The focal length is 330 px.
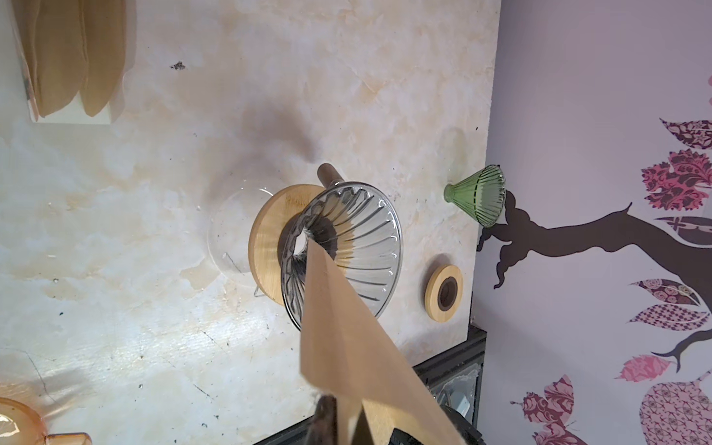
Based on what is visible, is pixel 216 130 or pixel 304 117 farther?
pixel 304 117

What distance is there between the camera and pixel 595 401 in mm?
621

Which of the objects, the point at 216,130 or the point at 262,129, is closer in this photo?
the point at 216,130

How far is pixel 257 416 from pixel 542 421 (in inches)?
23.87

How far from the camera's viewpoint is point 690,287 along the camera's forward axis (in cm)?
52.4

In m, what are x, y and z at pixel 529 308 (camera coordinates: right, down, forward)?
(0.359, 0.168, 0.704)

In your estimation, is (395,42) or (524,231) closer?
(395,42)

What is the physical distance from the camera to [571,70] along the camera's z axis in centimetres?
62.5

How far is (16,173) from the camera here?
23.5 cm

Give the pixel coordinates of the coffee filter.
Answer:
[348, 336]

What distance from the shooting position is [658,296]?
552 mm

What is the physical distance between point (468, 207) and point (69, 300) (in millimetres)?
523

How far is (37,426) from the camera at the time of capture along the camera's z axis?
25.4cm

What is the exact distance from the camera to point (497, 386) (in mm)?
764

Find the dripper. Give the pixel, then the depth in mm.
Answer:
(367, 234), 270 mm

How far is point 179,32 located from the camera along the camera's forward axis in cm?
29.8

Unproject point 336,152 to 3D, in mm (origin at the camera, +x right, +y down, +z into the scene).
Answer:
(-28, -86, 434)

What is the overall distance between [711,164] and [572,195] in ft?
0.571

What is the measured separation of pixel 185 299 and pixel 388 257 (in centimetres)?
21.8
